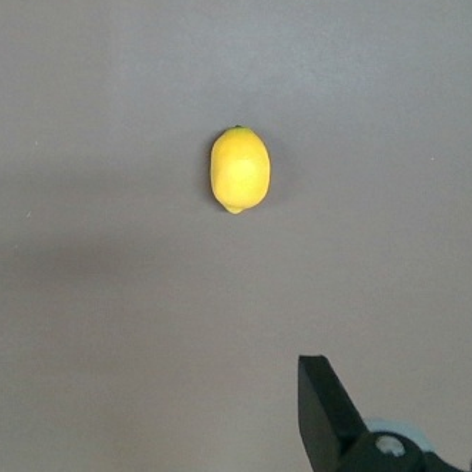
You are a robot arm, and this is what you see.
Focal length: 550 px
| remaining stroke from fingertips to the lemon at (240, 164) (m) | 0.400 |
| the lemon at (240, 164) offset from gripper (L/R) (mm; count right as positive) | 84 |
